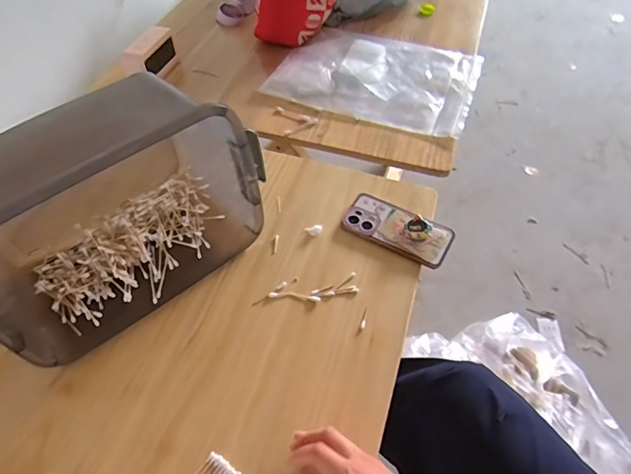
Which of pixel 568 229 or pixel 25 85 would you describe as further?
pixel 568 229

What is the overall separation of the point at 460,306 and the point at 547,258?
324 millimetres

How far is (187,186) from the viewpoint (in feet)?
2.361

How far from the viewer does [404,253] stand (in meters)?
0.672

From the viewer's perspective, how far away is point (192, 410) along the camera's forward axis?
0.533 meters

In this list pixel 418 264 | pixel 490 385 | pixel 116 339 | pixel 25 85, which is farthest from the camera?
pixel 25 85

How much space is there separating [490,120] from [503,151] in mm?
148

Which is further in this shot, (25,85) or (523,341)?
(523,341)

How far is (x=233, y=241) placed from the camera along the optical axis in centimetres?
67.4

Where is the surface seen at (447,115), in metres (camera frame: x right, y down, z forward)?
(0.253, -0.234, 0.869)

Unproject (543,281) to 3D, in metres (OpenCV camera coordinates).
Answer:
(0.645, 0.128, 1.301)

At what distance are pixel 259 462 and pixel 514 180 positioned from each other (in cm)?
135.7

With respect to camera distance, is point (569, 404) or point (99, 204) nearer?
point (99, 204)

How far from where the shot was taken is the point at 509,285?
1.296 metres

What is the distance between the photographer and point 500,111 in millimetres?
1746

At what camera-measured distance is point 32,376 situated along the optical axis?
0.556 metres

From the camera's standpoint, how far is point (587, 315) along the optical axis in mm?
1230

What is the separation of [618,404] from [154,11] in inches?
61.31

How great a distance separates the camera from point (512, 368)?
101.3 cm

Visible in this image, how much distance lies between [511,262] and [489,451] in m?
0.943

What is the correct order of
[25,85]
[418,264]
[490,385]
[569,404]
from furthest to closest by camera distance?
[569,404] > [25,85] > [418,264] > [490,385]

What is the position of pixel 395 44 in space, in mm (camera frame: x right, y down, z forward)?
(181, -439, 1017)

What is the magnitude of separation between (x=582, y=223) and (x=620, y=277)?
21.4cm
